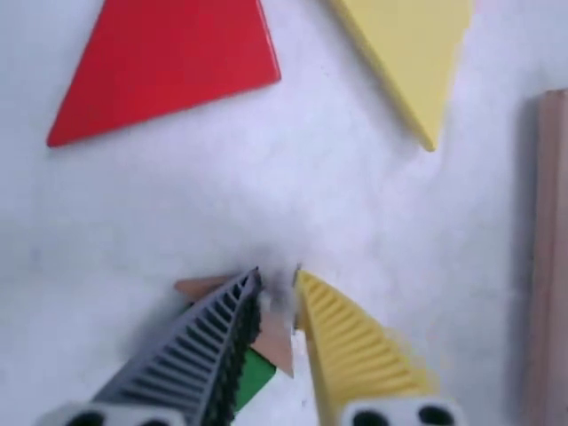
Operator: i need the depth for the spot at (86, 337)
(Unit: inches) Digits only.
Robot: 5.2
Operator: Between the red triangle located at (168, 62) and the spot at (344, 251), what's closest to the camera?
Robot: red triangle located at (168, 62)
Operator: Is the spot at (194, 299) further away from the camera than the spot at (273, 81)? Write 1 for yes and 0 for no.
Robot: 1
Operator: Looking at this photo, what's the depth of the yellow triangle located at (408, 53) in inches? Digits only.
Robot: 4.2
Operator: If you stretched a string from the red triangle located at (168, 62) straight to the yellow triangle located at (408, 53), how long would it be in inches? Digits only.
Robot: 2.5
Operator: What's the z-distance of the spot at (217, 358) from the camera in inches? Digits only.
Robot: 3.5
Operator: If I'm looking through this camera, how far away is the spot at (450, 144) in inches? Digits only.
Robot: 4.8
